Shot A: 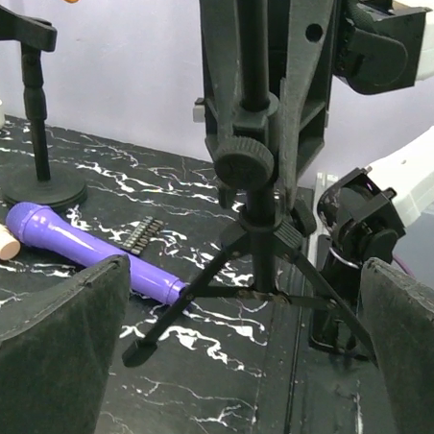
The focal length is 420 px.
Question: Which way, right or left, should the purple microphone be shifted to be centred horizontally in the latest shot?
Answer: Right.

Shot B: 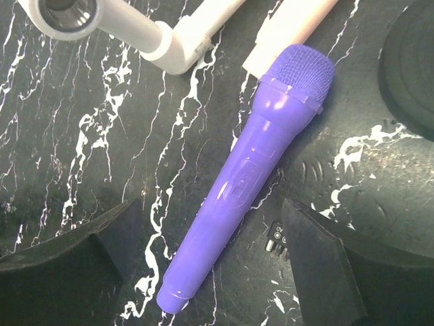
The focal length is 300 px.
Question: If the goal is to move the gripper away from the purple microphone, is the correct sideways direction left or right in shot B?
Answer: Left.

